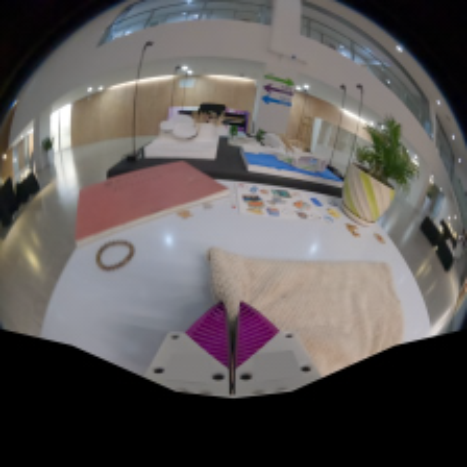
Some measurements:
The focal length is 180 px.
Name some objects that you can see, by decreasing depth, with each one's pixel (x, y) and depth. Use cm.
black chair: [209, 107], 296.1 cm
potted green plant: [261, 134], 132.2 cm
sticker sheet: [253, 199], 45.3 cm
red book: [117, 203], 35.6 cm

